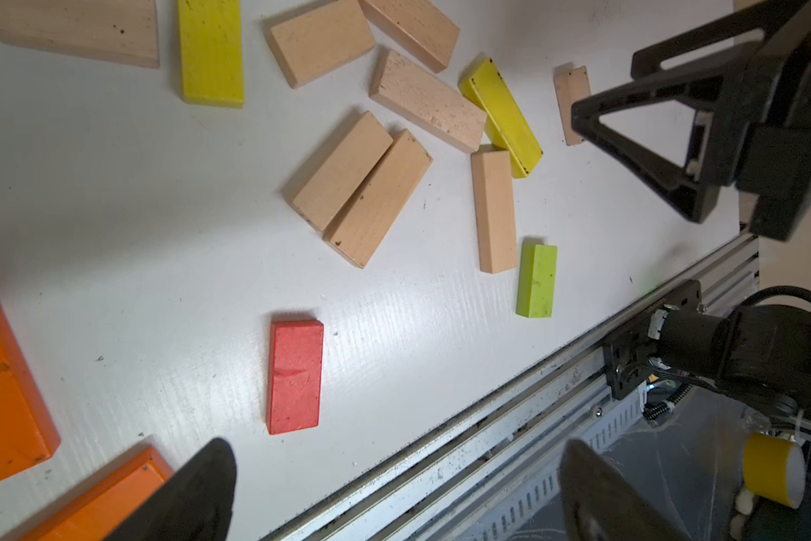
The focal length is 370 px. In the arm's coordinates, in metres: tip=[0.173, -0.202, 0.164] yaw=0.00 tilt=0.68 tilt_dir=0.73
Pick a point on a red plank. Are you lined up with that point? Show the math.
Red plank: at (296, 338)
Where the gripper would land, going straight down: (276, 339)
Gap right in the picture ≈ 0.011 m
Gap up in the picture ≈ -0.001 m
Picture right, in the arm's axes = (cos(yaw), sin(yaw)) = (cos(0.00), sin(0.00)) = (1.000, 0.000)
Picture up, in the arm's axes = (-sin(yaw), cos(yaw)) = (0.000, 1.000)
Move = gap right × picture right + gap up × picture up = 0.011 × (1.000, 0.000) + (-0.001) × (0.000, 1.000) = (0.011, -0.001) m
Goal = tip + move = (0.173, -0.202) + (0.011, -0.001) = (0.184, -0.203) m
Length of the move = √(0.011² + (-0.001)²) = 0.011 m
Lined up (within 0.02 m)? 0.011 < 0.02, so yes
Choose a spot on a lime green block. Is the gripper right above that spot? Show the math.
Lime green block: at (540, 256)
Where the gripper would land, going straight down: (276, 339)
Gap right in the picture ≈ 0.217 m
Gap up in the picture ≈ 0.038 m
Picture right, in the arm's axes = (cos(yaw), sin(yaw)) = (cos(0.00), sin(0.00)) = (1.000, 0.000)
Picture up, in the arm's axes = (-sin(yaw), cos(yaw)) = (0.000, 1.000)
Move = gap right × picture right + gap up × picture up = 0.217 × (1.000, 0.000) + 0.038 × (0.000, 1.000) = (0.217, 0.038) m
Goal = tip + move = (0.173, -0.202) + (0.217, 0.038) = (0.390, -0.164) m
Length of the move = √(0.217² + 0.038²) = 0.220 m
Lined up (within 0.02 m)? 0.220 ≥ 0.02, so no
